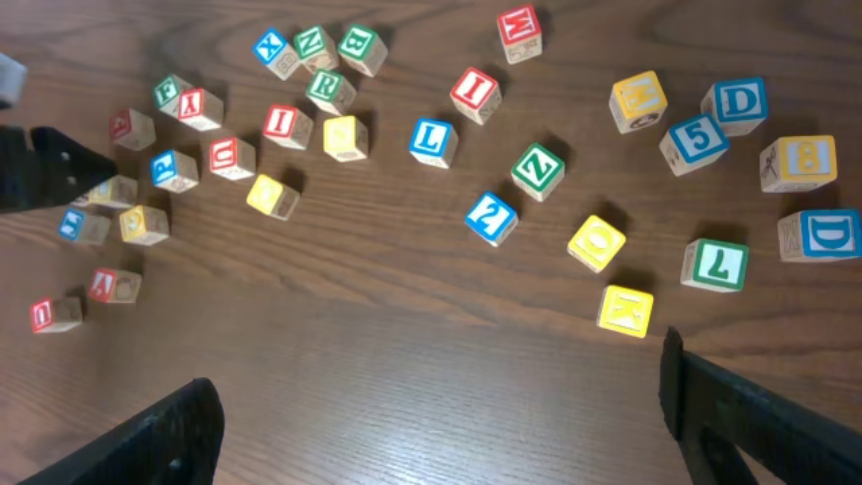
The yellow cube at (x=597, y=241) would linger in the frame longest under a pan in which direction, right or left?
Right.

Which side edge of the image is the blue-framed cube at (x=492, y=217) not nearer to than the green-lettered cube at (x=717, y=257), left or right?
Right.

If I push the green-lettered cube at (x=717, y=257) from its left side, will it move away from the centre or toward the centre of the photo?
Away from the centre.

